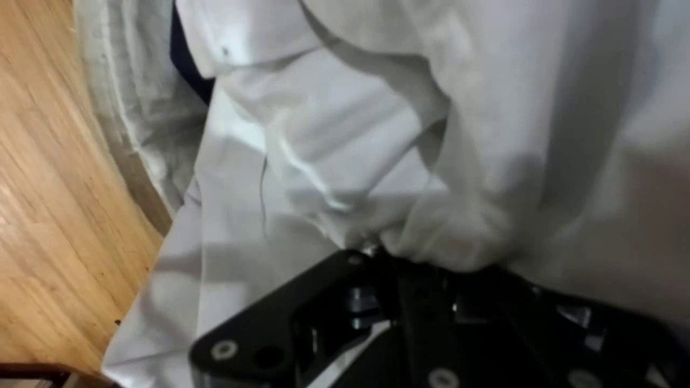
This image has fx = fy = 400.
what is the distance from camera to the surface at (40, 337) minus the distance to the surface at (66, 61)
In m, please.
0.75 meters
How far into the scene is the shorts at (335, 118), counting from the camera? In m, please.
0.12 meters
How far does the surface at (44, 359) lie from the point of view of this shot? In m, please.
1.84 meters
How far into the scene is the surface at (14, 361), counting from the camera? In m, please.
1.87 meters
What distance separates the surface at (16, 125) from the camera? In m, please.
1.11 meters
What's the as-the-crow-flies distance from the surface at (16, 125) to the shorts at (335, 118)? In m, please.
1.36 meters
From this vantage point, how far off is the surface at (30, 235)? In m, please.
1.37 meters
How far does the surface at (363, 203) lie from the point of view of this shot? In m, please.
0.13 meters
